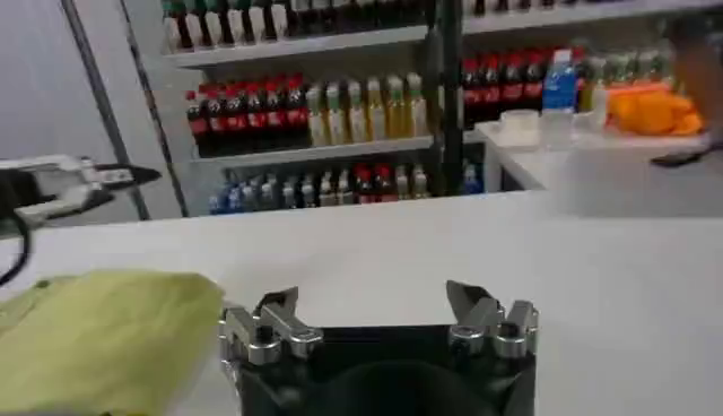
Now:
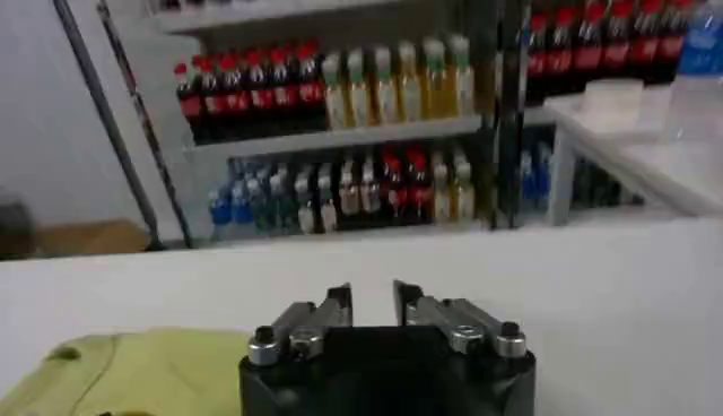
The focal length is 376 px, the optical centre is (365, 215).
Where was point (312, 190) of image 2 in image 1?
[297, 195]
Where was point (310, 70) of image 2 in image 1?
[296, 98]
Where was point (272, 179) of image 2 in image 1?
[264, 186]
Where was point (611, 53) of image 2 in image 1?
[529, 89]
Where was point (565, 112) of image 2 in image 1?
[488, 134]
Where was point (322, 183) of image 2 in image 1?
[305, 190]
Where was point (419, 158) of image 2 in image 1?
[385, 170]
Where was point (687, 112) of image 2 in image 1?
[551, 132]
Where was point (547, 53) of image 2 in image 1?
[480, 89]
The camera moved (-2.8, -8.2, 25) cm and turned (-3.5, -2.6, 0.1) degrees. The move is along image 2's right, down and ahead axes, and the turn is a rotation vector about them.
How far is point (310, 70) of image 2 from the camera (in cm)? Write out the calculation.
Same point in image 1: (296, 98)
Lens distortion: small
Without the rotation = (296, 98) rotated by (3.5, 2.6, -0.1) degrees = (312, 73)
Shift in y = 73 - 70 = 3 px, too small to triangulate
Depth ≈ 104.9 cm
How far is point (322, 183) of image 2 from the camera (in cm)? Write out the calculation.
Same point in image 1: (305, 190)
Lens distortion: small
Without the rotation = (305, 190) rotated by (3.5, 2.6, -0.1) degrees = (322, 167)
Shift in y = 167 - 183 = -16 px
Pixels from centre = 167 - 215 = -48 px
Depth = (focal length · move down - pixels from centre · move ahead) / shift = (376 · (-8.2) - (-48) · 25) / (-16) = (-3083.2 - (-1200)) / (-16) = -1883.2 / (-16) = 117.7 cm
